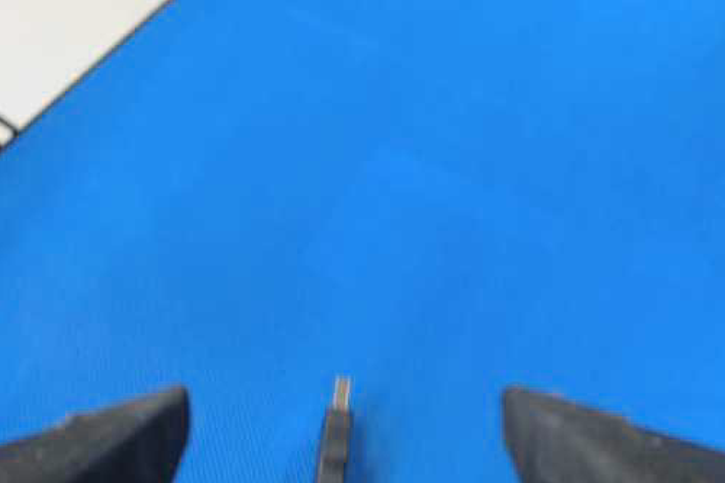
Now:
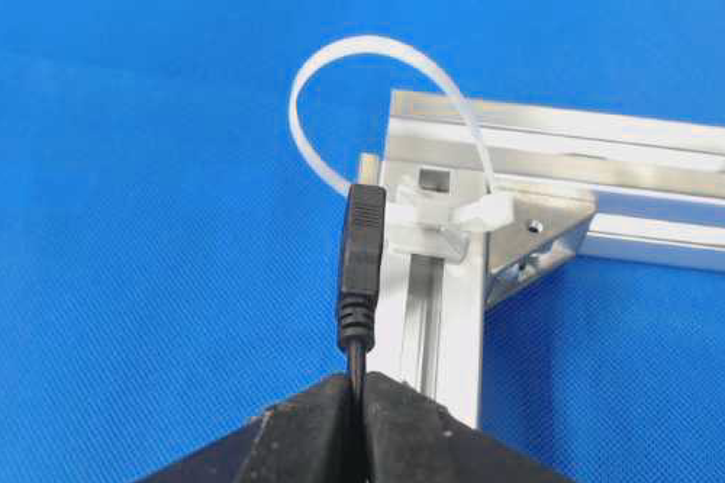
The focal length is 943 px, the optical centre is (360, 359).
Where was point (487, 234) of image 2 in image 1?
out of view
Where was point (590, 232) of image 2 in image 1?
out of view
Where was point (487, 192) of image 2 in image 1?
out of view
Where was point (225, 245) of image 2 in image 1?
[670, 316]
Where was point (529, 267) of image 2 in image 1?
out of view
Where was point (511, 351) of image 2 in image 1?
out of view
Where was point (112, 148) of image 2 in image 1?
[583, 210]
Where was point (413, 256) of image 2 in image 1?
out of view
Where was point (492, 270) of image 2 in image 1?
out of view
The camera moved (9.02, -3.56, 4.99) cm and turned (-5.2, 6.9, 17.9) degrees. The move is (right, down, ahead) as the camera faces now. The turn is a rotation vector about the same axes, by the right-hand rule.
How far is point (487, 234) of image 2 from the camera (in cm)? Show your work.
In image 1: out of view, so can't triangulate
Depth by eye: about 23.6 cm
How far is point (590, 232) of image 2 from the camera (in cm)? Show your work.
In image 1: out of view, so can't triangulate
Depth by eye: about 26.3 cm
